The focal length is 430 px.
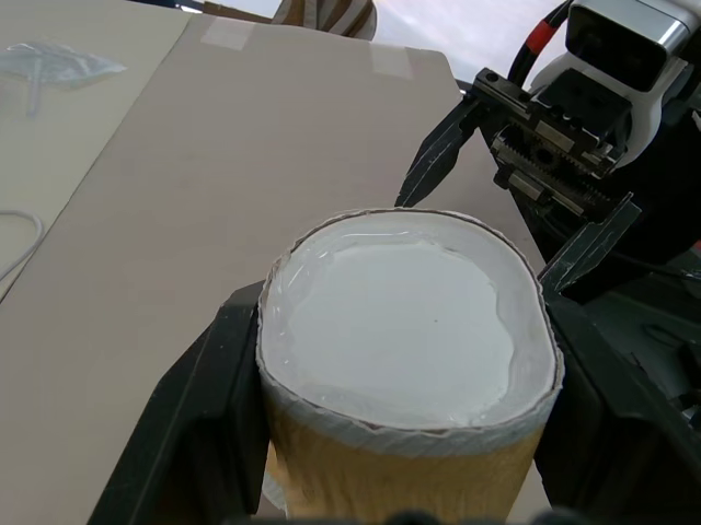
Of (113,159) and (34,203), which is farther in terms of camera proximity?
(113,159)

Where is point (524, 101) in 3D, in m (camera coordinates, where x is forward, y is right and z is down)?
(0.201, 0.081, -0.075)

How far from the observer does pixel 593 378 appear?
6.1 centimetres

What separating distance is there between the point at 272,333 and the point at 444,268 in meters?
0.034

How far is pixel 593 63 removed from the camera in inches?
7.08

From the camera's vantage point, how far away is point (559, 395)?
0.067 m

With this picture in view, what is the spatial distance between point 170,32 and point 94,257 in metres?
0.422

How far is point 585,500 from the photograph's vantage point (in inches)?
2.51

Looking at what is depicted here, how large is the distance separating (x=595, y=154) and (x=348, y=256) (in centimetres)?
14.9

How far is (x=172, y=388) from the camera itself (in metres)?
0.062

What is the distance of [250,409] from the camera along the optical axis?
63 mm

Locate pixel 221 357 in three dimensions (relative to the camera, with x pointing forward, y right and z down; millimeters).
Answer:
(67, -20, 15)

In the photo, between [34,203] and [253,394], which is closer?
[253,394]

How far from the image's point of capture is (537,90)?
0.666ft

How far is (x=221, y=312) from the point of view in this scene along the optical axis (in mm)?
78

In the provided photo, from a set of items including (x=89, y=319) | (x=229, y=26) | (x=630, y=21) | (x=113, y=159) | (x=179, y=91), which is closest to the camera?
(x=630, y=21)

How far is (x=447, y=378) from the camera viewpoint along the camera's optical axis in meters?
0.065

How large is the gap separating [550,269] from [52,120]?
1.388 feet

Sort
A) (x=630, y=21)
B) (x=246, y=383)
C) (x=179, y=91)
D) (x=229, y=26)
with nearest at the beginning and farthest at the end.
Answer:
(x=246, y=383) → (x=630, y=21) → (x=179, y=91) → (x=229, y=26)

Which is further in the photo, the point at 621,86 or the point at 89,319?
the point at 89,319

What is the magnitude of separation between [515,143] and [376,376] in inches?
7.08

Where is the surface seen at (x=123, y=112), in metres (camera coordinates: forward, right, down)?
(0.410, -0.218, -0.144)
